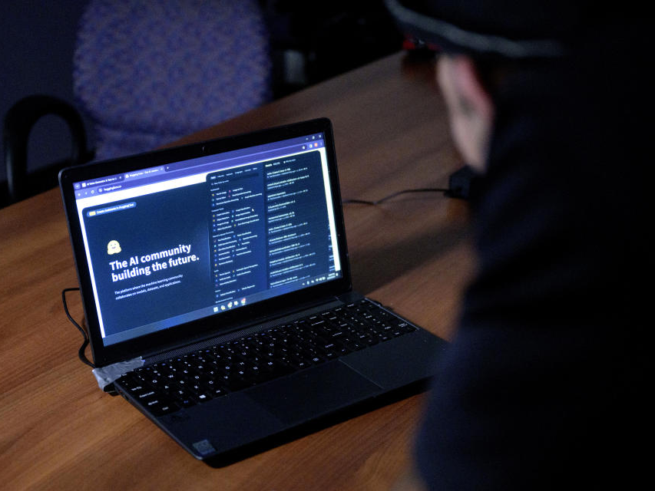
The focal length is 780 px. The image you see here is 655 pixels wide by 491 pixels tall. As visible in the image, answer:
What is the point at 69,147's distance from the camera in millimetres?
3585

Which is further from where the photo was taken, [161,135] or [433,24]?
[161,135]

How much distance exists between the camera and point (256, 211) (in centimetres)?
105

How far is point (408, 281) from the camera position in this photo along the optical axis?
47.3 inches

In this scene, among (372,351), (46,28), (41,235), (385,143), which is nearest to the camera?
(372,351)

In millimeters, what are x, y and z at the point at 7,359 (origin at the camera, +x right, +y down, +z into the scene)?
(-419, 149, 1032)

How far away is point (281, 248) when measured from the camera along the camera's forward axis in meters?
1.07

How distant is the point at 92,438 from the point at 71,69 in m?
2.97

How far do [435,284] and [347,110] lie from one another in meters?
0.79

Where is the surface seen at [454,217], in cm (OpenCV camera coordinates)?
(23, -5, 140)

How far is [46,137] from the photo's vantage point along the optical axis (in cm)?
350

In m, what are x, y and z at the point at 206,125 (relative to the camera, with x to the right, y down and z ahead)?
(-0.31, -0.31, 2.00)

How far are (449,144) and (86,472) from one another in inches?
43.5

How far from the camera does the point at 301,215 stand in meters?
1.09

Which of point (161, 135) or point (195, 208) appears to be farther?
point (161, 135)

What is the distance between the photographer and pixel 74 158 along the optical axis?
1.94 m

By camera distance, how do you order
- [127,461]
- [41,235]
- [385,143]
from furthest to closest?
[385,143]
[41,235]
[127,461]

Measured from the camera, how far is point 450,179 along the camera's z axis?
146 cm

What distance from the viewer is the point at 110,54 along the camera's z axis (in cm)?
195

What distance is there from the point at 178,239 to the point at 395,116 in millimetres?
951

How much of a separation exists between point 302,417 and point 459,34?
0.55 meters

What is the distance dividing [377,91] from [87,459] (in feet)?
4.47

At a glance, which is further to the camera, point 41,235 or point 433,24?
point 41,235
